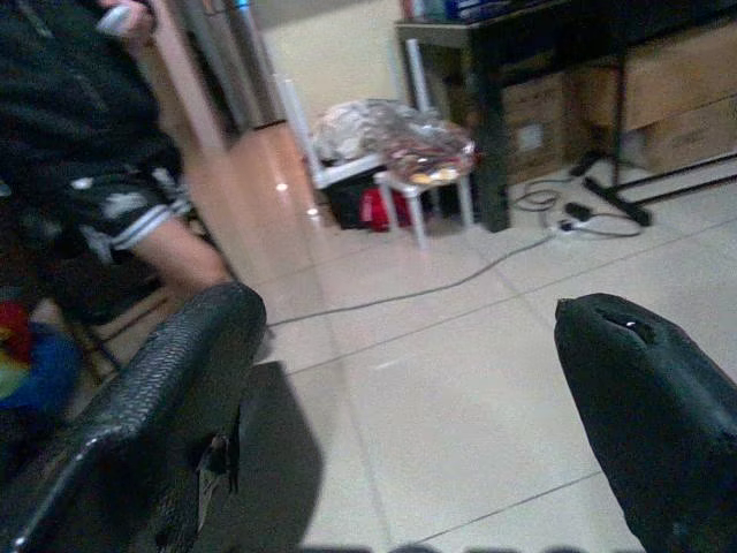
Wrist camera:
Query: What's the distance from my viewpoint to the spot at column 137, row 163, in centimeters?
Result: About 91.3 centimeters.
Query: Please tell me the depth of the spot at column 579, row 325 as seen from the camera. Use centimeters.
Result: The spot at column 579, row 325 sits about 8.6 centimeters away.
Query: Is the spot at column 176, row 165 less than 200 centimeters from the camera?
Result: Yes
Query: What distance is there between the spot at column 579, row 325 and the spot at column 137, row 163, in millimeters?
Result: Somewhere around 994 millimeters.
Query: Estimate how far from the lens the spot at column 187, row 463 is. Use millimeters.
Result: About 64 millimeters from the camera.
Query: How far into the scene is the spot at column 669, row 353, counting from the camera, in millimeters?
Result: Its depth is about 70 millimeters.
